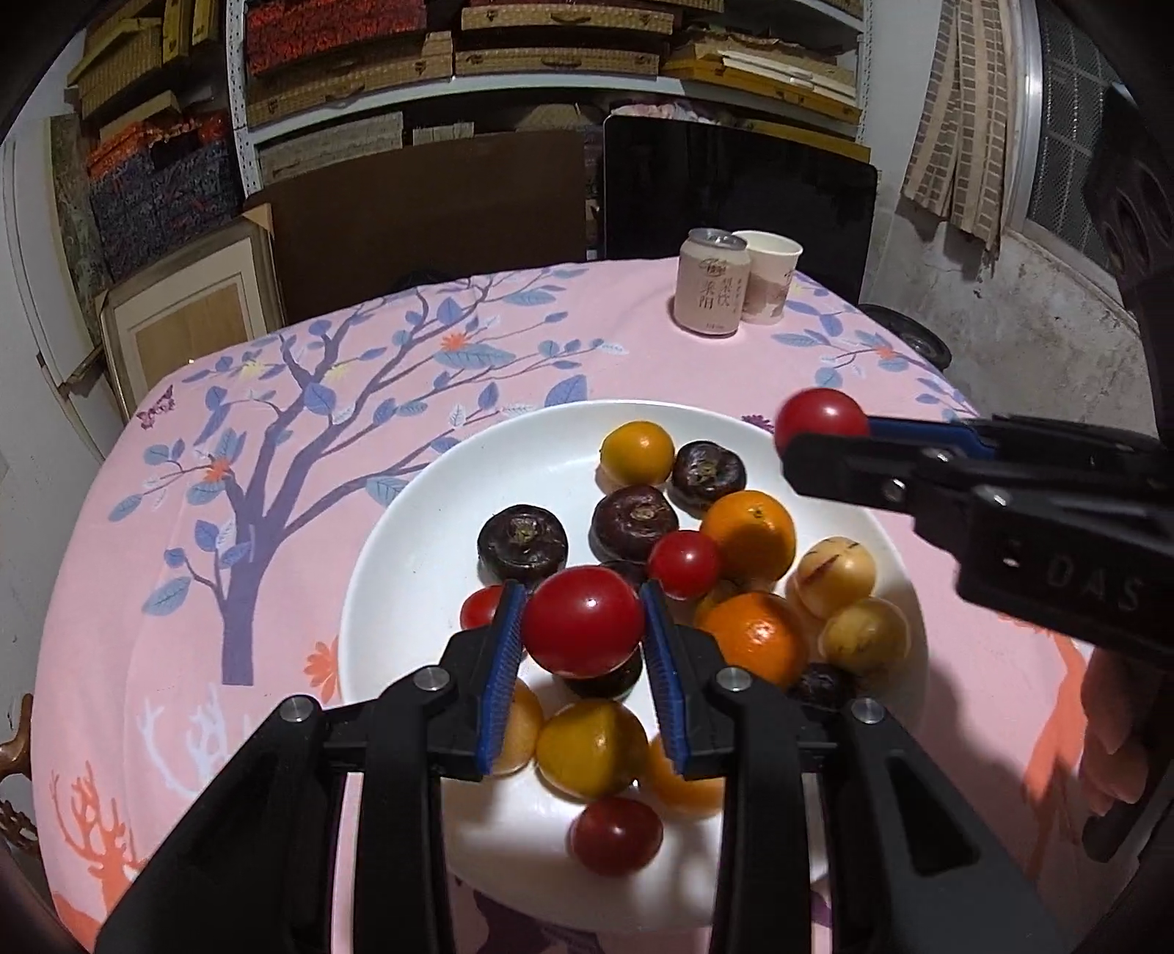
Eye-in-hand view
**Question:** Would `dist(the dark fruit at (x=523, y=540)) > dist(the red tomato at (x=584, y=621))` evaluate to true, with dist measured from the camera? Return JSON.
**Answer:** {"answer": "yes"}

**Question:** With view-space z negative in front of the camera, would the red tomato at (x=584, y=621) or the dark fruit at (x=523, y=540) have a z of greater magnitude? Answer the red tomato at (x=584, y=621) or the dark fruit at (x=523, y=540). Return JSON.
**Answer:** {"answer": "the dark fruit"}

